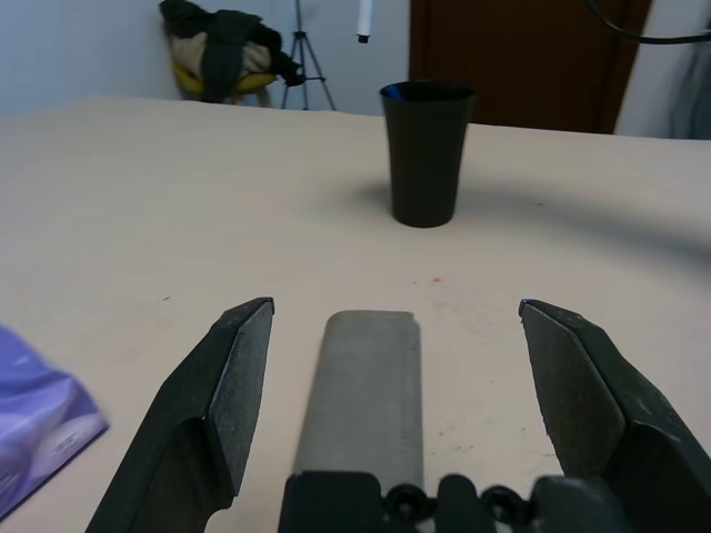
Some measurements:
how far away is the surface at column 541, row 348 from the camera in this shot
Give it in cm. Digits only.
10.6
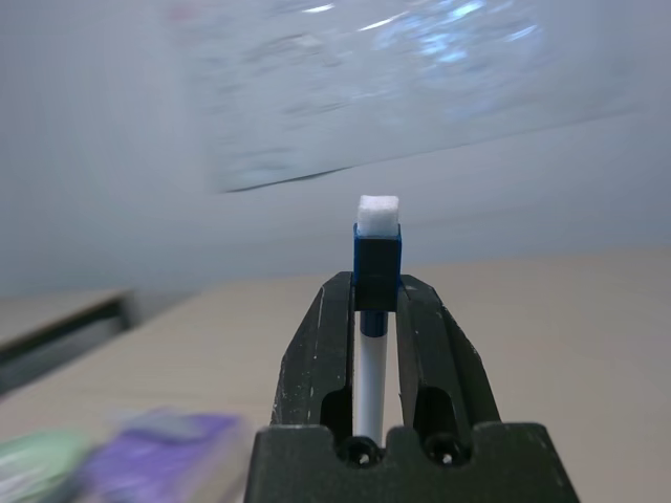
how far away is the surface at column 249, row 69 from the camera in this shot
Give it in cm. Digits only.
125.5
